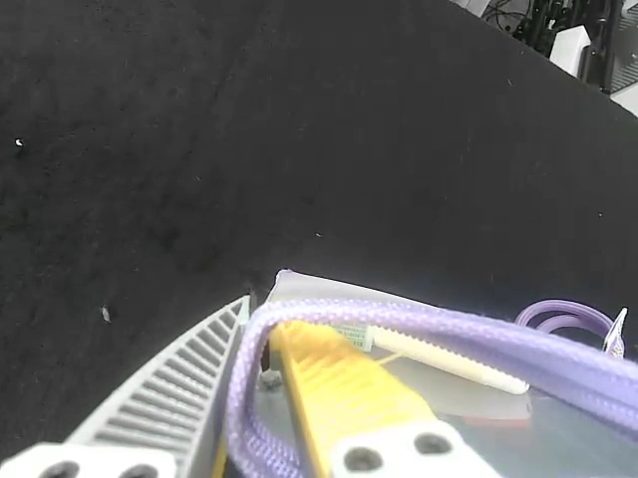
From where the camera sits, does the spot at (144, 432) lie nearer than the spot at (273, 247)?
yep
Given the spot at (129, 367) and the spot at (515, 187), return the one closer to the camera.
the spot at (129, 367)
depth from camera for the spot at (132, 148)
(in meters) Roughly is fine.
0.28 meters
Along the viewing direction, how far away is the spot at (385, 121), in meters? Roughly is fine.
0.32 meters
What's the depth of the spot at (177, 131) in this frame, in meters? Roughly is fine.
0.28 meters
